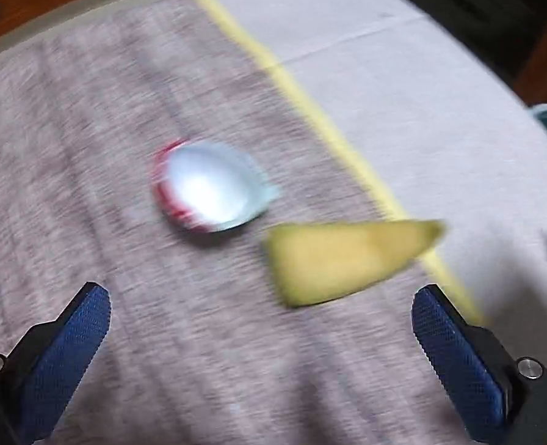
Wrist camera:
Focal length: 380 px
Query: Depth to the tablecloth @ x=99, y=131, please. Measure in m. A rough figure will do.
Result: Approximately 0.24 m
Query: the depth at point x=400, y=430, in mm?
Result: Approximately 172 mm
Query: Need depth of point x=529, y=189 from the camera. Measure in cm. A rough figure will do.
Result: Approximately 25 cm
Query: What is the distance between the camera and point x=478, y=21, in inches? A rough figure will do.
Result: Approximately 26 in
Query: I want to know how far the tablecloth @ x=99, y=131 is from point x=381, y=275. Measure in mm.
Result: Approximately 212 mm
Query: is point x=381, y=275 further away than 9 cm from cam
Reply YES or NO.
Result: YES
